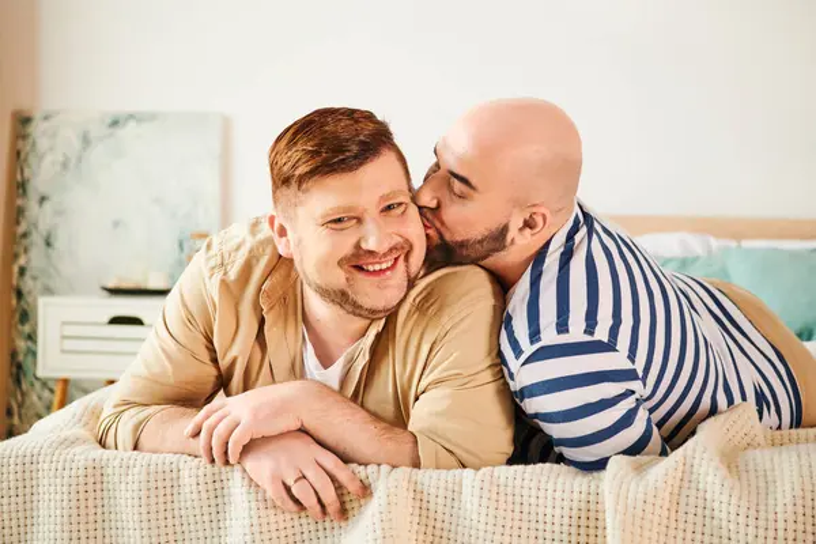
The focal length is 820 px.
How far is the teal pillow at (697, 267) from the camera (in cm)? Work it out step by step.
Endpoints: (660, 266), (724, 260)
True size ≈ 20.4 cm
Size in the image = sqrt((724 - 660)^2 + (266 - 260)^2) = 64 px
Distance = focal length * true size / size in the image = 820 * 20.4 / 64 = 261.4 cm
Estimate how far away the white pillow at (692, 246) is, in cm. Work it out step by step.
Endpoints: (638, 244), (738, 244)
True size ≈ 33.7 cm
Size in the image = 738 - 638 = 100 px
Distance = focal length * true size / size in the image = 820 * 33.7 / 100 = 276.3 cm
